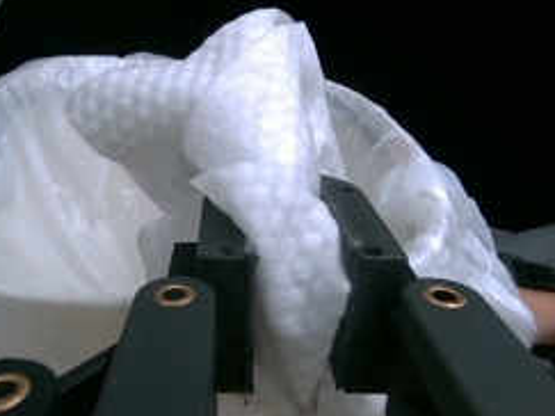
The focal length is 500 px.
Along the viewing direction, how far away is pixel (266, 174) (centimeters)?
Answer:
Estimated at 8.9 cm.
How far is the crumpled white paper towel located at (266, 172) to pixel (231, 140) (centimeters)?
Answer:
Roughly 0.9 cm in a straight line.
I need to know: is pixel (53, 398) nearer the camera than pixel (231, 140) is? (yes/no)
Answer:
yes
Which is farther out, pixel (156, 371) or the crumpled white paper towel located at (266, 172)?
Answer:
That would be the crumpled white paper towel located at (266, 172).
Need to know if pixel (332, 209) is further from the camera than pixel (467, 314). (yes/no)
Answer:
yes
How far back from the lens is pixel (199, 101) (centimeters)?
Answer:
Close to 9.7 cm.
